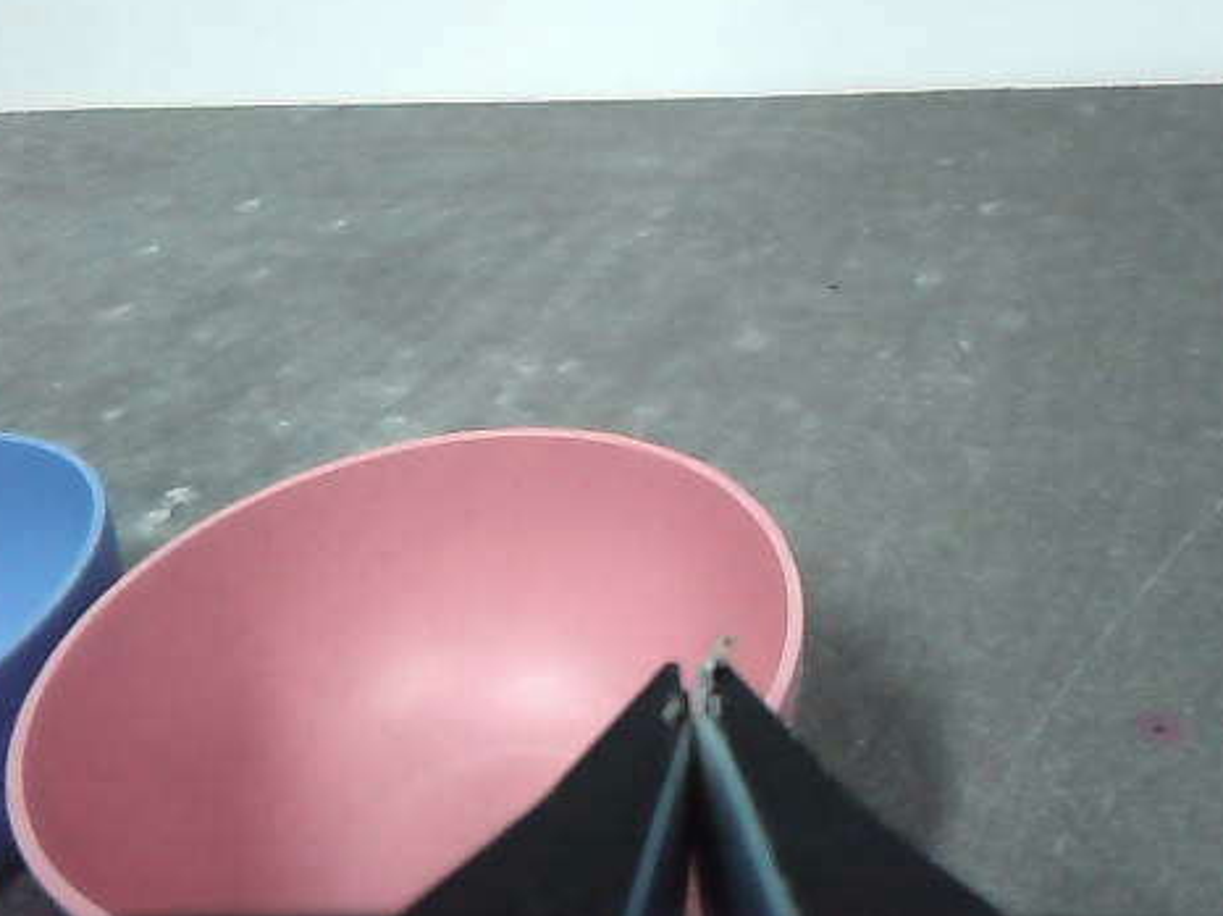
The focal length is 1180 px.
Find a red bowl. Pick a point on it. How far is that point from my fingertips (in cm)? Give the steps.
Where the fingertips would meet: at (694, 691), depth ~ 13.4 cm
Red bowl: at (321, 696), depth ~ 29.1 cm
Ahead = object depth - fingertip depth = 29.1 - 13.4 = 15.7 cm
Right of the fingertips ~ -9.2 cm
Down from the fingertips ~ 3.1 cm
Distance = sqrt(ahead**2 + right**2 + down**2) = sqrt(15.7**2 + (-9.2)**2 + 3.1**2) = 18.5 cm
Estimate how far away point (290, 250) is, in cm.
62.6
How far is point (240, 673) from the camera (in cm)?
27.8
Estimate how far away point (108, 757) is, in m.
0.240
